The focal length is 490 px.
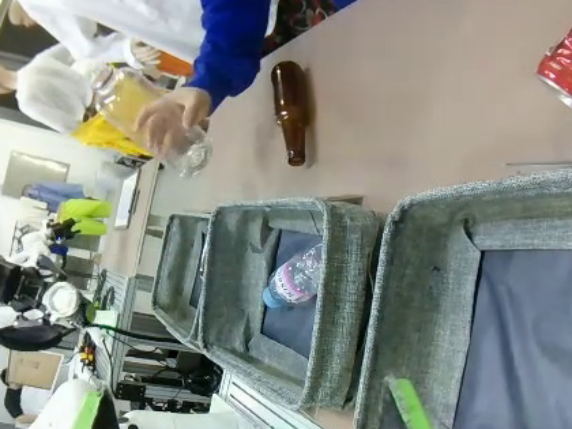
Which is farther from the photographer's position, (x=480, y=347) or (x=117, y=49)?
(x=117, y=49)

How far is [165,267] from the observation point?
3.388 feet

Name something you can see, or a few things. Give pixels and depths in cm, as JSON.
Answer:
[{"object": "Can basket", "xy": [411, 270], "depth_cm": 42.6}]

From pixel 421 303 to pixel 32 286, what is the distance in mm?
622

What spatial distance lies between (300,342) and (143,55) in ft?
3.363

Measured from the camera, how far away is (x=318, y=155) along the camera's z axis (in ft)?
2.349

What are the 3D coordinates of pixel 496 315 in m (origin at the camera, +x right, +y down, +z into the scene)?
(0.178, 0.080, 0.383)

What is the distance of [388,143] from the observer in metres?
0.578

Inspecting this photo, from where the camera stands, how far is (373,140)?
60.6 centimetres

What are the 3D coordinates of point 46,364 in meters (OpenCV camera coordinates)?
(-1.693, 1.047, 3.102)

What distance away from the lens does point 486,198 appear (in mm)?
352

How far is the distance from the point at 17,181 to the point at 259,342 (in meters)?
5.681

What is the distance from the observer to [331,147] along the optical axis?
2.260 feet

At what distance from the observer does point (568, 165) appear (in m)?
0.360

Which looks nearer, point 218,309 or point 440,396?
point 440,396

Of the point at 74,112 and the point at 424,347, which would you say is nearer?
the point at 424,347

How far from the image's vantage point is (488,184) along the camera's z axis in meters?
0.331

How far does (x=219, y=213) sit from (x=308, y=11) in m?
0.772
